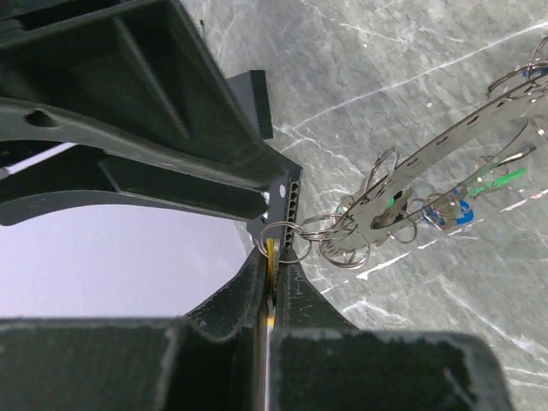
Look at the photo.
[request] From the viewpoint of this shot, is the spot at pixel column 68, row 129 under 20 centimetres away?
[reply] yes
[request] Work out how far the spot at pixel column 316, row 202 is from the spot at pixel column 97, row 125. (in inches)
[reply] roughly 16.1 inches
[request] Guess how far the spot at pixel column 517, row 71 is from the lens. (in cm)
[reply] roughly 26.4 centimetres
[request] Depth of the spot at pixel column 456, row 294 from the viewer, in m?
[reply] roughly 0.359 metres
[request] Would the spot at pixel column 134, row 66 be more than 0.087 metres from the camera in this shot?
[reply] yes
